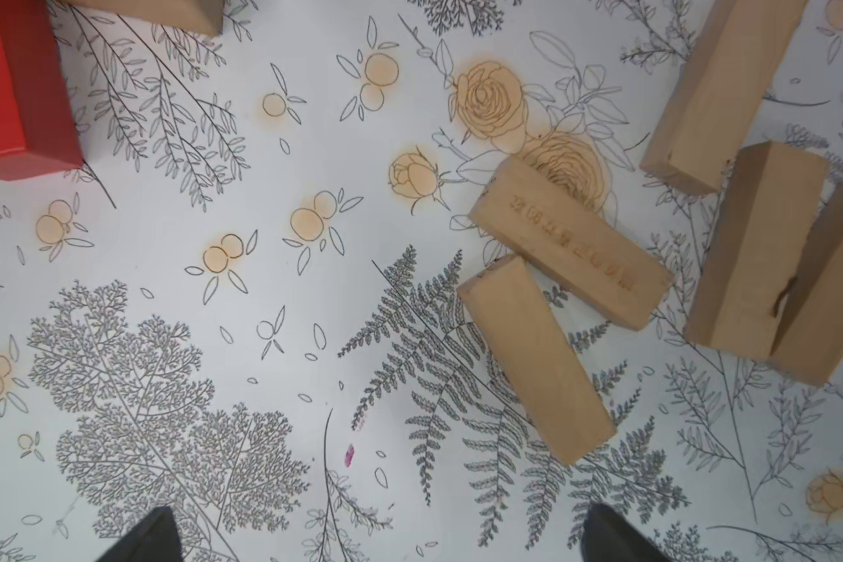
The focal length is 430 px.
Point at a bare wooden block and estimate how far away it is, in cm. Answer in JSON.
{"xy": [504, 301], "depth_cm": 16.2}
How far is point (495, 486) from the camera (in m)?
0.181
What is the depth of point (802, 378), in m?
0.173
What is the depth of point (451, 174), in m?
0.172
